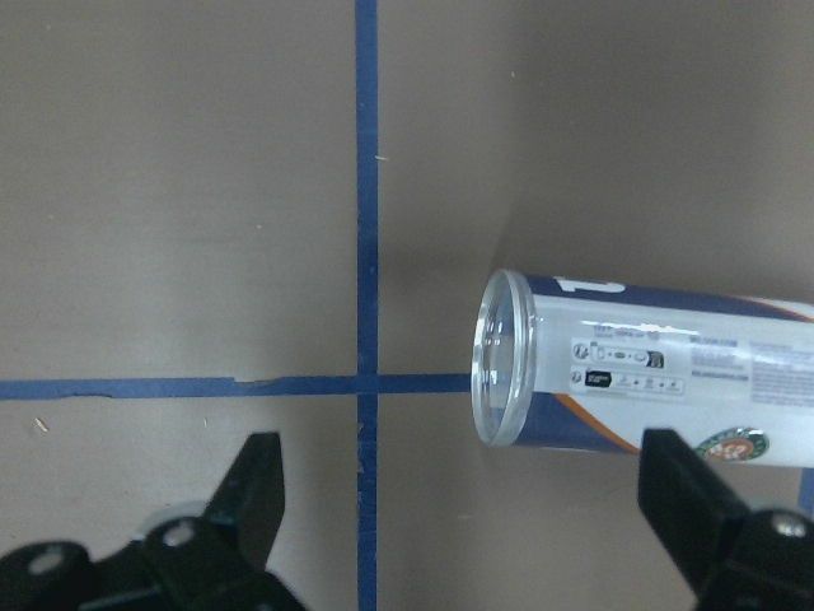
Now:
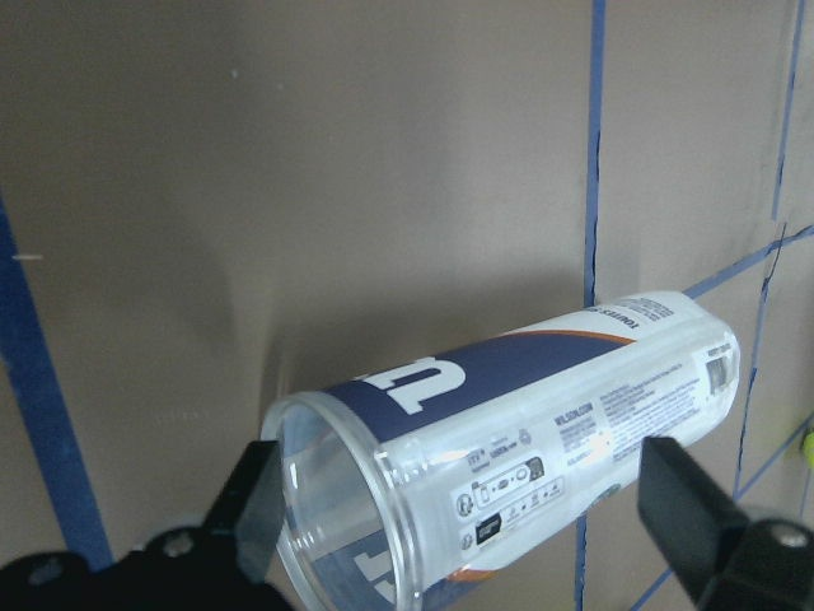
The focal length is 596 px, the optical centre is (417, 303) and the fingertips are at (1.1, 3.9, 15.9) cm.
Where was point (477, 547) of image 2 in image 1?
[584, 387]
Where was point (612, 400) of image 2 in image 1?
[764, 350]
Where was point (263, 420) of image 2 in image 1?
[485, 288]
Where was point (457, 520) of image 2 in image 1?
[572, 358]
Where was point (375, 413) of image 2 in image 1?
[540, 283]
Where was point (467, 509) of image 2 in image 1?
[582, 355]
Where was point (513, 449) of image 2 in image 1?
[637, 338]
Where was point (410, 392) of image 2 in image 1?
[572, 284]
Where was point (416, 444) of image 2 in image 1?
[558, 304]
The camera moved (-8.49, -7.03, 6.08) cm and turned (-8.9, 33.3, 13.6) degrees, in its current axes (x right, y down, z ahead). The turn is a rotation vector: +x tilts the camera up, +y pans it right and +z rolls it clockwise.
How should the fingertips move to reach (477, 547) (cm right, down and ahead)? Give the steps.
Same point in image 1: (584, 387)
Lens distortion: small
Without the rotation = (584, 387) rotated by (8.9, -33.3, -13.6) degrees = (234, 293)
Disparity in y = 293 − 547 = -254 px
Pixels from centre = 293 − 303 = -10 px
Depth = (focal length × move down − pixels from centre × move ahead) ÷ disparity = (596 × (-7.03) − (-10) × 6.08) ÷ (-254) = (-4189.88 − (-60.8)) ÷ (-254) = -4129.08 ÷ (-254) = 16.3 cm
Right of the camera = (x − centre x) × depth ÷ focal length = (477 − 417) × 16.3 ÷ 596 = 1.6 cm
Down from the camera = (y − centre y) × depth ÷ focal length = (547 − 303) × 16.3 ÷ 596 = 6.7 cm
Offset = (right, down, depth) − fingertips = (1.6, 6.7, 16.3) − (1.1, 3.9, 15.9) = (0.5, 2.8, 0.4) cm
Between the fingers? no
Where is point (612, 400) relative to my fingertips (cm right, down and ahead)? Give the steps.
Same point in image 1: (764, 350)
Lens distortion: small
Without the rotation = (764, 350) rotated by (8.9, -33.3, -13.6) degrees = (379, 222)
Disparity in x = 379 − 612 = -233 px
Pixels from centre = 379 − 417 = -38 px
Depth = (focal length × move right − pixels from centre × move ahead) ÷ disparity = (596 × (-8.49) − (-38) × 6.08) ÷ (-233) = (-5060.04 − (-231.04)) ÷ (-233) = -4829 ÷ (-233) = 20.7 cm
Right of the camera = (x − centre x) × depth ÷ focal length = (612 − 417) × 20.7 ÷ 596 = 6.8 cm
Down from the camera = (y − centre y) × depth ÷ focal length = (400 − 303) × 20.7 ÷ 596 = 3.4 cm
Offset = (right, down, depth) − fingertips = (6.8, 3.4, 20.7) − (1.1, 3.9, 15.9) = (5.7, -0.5, 4.8) cm
Between the fingers? no
